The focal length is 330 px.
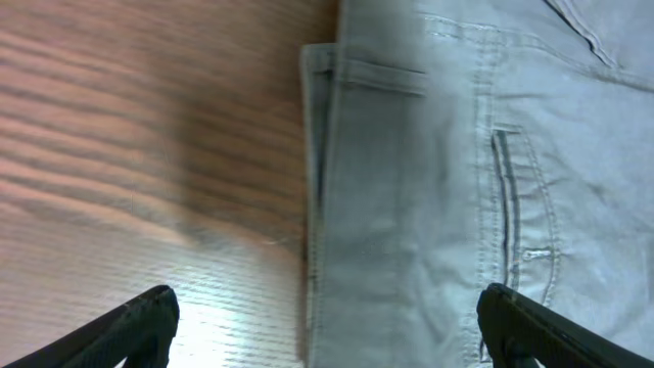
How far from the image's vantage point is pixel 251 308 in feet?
0.582

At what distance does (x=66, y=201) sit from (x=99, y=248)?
1.07 inches

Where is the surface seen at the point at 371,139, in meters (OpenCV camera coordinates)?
(0.022, -0.025, 0.180)

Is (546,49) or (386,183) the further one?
(546,49)

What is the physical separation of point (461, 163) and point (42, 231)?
21.6 centimetres

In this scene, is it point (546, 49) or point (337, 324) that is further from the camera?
point (546, 49)

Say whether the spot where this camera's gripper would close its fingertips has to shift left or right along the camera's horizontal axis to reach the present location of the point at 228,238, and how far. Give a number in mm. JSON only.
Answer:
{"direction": "left", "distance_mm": 53}

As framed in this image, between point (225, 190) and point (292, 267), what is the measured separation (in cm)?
5.5

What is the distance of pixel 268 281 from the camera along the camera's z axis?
0.179 meters

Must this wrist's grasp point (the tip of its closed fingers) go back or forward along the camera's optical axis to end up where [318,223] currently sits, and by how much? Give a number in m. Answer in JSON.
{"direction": "forward", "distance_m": 0.083}

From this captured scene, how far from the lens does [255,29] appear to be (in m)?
0.179

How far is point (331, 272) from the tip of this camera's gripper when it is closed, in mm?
79

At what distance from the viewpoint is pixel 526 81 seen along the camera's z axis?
0.200 metres

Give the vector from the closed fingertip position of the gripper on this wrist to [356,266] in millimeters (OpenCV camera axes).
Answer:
(15, 9, 80)

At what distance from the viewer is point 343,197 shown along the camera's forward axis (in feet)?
0.575

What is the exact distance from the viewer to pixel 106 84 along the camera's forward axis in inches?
6.40

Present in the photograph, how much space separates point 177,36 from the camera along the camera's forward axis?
0.558ft

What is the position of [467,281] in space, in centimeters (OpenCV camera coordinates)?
(7.7, 5.4, 18.6)

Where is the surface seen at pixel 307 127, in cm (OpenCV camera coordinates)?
(-1.3, -3.2, 18.4)

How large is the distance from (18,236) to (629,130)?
355 mm

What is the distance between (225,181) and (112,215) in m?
0.056

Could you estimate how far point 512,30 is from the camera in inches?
7.85

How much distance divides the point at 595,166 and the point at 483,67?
9.8 cm

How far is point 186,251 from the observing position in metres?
0.170
